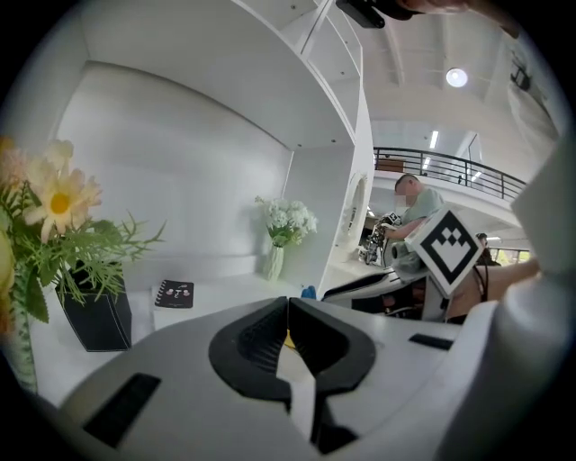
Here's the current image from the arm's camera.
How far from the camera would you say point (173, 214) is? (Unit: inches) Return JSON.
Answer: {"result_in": 10.8}
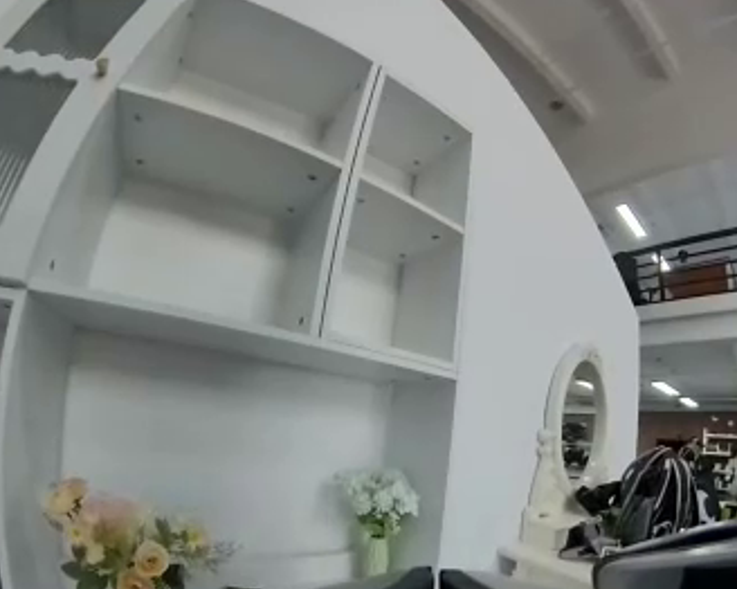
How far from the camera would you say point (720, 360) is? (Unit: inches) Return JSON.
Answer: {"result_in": 121.8}
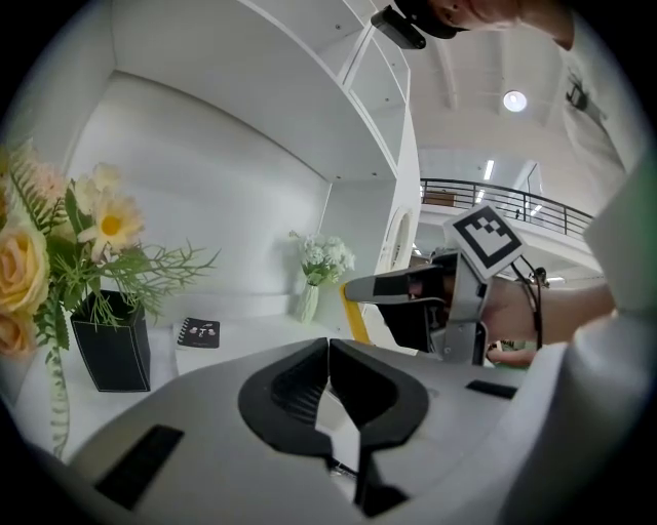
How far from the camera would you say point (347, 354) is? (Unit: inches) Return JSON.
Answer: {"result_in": 3.2}
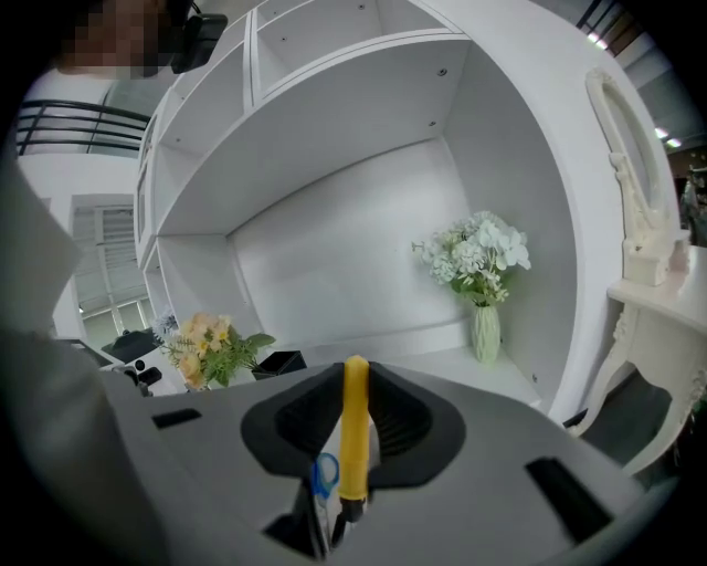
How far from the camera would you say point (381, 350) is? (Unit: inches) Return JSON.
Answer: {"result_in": 16.3}
